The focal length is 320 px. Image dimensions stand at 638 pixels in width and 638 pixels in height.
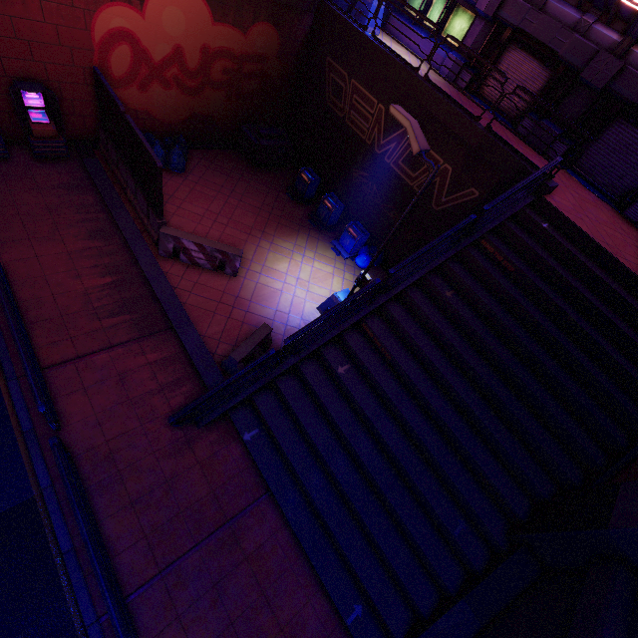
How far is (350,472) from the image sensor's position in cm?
755

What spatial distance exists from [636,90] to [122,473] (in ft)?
59.2

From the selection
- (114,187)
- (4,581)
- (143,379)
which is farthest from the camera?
(114,187)

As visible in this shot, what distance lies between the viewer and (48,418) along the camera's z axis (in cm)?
598

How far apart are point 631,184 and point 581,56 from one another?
15.4ft

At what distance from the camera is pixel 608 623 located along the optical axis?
4.54m

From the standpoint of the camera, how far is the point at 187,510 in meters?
6.73

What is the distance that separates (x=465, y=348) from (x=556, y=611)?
5056 millimetres

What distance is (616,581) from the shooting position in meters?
4.97

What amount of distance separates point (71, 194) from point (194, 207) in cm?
372

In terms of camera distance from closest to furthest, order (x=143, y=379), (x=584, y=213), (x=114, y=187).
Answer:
(x=143, y=379) → (x=584, y=213) → (x=114, y=187)

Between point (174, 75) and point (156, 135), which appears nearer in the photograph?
point (174, 75)

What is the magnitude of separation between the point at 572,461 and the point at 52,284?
44.4ft

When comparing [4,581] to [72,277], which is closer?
[4,581]

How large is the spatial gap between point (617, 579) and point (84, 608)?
8748 mm

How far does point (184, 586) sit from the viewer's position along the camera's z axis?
239 inches

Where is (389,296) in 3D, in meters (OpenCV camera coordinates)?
(1.87, -0.60, 8.49)

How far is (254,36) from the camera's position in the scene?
12312 millimetres

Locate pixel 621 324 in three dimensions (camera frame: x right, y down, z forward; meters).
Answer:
(7.58, 0.14, 7.99)

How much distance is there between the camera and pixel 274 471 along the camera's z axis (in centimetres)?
766

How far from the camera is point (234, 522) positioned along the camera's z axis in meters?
6.91

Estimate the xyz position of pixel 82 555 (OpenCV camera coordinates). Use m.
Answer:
(-4.31, 4.31, 5.81)

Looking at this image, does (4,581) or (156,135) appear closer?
(4,581)
